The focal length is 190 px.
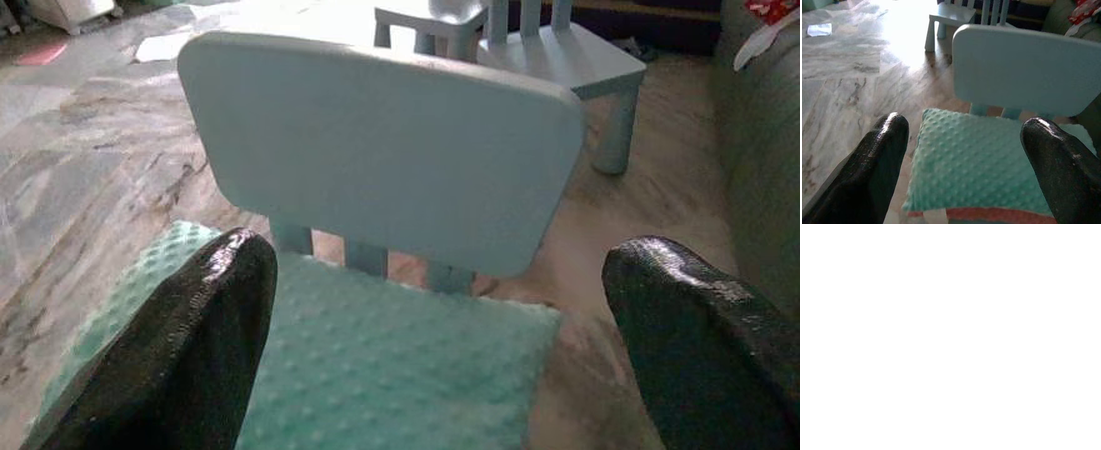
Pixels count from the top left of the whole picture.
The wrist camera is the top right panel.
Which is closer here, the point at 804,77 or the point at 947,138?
the point at 947,138

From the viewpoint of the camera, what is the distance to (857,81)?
1212mm

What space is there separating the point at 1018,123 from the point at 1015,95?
7.2 cm

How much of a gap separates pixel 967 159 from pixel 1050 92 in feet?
0.869

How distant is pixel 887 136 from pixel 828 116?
3.710ft

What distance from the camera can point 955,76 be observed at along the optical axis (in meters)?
0.460

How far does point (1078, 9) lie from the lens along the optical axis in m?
1.147

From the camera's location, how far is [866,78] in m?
1.238

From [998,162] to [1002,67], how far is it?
0.210 metres

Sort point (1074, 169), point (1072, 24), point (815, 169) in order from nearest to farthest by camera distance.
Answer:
point (1074, 169) < point (815, 169) < point (1072, 24)

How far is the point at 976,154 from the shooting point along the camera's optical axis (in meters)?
0.401

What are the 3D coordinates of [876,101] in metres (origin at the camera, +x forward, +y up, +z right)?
(1.114, 0.065, -0.453)

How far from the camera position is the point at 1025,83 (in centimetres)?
45.5

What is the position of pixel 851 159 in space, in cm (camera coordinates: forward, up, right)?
(6.4, -1.6, -3.4)

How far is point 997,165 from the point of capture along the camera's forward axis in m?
0.388

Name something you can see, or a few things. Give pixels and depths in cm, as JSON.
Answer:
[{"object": "pillow", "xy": [982, 170], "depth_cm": 38.2}]

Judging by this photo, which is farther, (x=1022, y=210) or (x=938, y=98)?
(x=938, y=98)

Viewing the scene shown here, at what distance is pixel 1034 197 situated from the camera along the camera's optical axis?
37.0 centimetres
